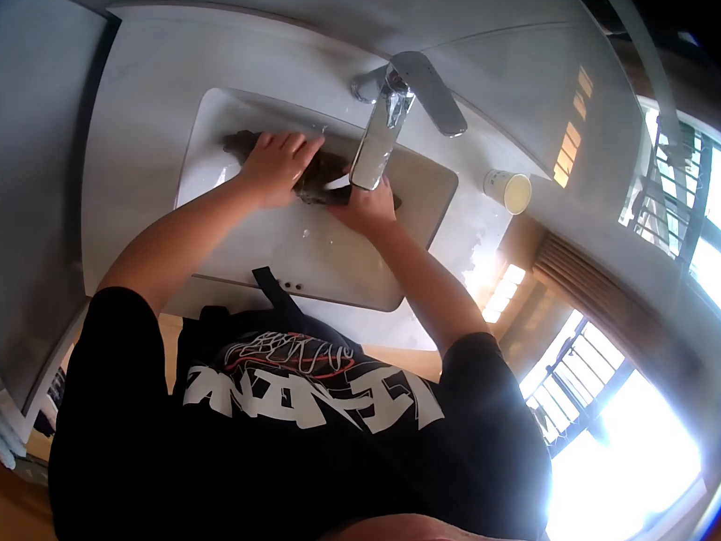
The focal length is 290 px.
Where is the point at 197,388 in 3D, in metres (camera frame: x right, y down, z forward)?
(-0.128, 0.094, 0.189)

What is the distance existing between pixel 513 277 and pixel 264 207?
1915 mm

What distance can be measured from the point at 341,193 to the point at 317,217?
0.491ft

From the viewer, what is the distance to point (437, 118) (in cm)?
23.4

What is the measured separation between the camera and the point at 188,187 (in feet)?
1.226

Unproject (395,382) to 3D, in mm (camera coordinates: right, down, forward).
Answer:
(37, 111, 271)

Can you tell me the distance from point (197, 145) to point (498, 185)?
0.483m

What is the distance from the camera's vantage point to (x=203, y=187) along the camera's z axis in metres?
0.411

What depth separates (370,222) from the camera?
45.3 centimetres

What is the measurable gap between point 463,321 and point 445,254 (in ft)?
0.664

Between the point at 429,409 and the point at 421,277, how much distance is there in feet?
0.675

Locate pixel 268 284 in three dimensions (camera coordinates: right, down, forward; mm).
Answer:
(-148, 22, 447)

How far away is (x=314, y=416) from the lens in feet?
0.670

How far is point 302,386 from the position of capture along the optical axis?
0.765 feet

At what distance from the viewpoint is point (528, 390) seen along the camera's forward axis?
1924mm

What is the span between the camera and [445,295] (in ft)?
1.292

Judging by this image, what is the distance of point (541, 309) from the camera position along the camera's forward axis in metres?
2.069
